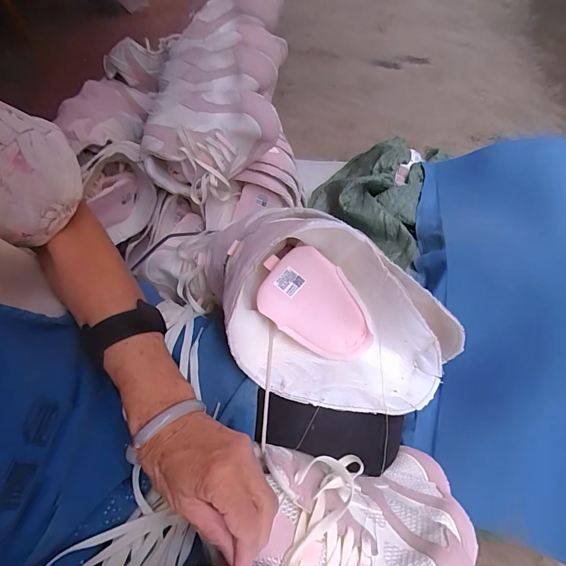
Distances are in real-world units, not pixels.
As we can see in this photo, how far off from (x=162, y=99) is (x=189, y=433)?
21.39 inches

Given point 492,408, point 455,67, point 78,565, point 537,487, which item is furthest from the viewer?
point 455,67

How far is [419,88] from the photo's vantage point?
1.204 m

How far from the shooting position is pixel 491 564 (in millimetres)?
597

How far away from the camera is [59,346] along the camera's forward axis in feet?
0.969

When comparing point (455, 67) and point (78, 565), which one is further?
point (455, 67)

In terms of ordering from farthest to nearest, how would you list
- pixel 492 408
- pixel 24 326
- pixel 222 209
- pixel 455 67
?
pixel 455 67 > pixel 222 209 > pixel 492 408 > pixel 24 326

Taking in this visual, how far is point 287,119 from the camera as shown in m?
1.148

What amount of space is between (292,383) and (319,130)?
99.0 centimetres

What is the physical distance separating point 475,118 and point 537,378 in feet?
2.918

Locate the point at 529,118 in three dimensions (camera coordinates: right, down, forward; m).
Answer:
(0.757, -0.507, 1.116)

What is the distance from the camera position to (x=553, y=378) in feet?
1.768

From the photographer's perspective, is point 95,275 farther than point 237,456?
Yes

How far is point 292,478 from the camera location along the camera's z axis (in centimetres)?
30.8

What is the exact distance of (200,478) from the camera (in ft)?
0.793

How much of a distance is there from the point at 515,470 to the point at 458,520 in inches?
9.66

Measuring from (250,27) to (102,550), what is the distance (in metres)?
0.704

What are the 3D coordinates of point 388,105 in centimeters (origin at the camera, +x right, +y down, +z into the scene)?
(34.6, -58.1, 119.0)

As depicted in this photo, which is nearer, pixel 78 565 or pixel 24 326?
pixel 24 326

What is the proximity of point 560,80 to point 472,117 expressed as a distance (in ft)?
1.419

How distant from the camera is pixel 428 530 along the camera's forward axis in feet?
1.004

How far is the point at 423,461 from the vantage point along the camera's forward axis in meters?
0.423

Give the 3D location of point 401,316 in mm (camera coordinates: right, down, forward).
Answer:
(113, 32, 349)
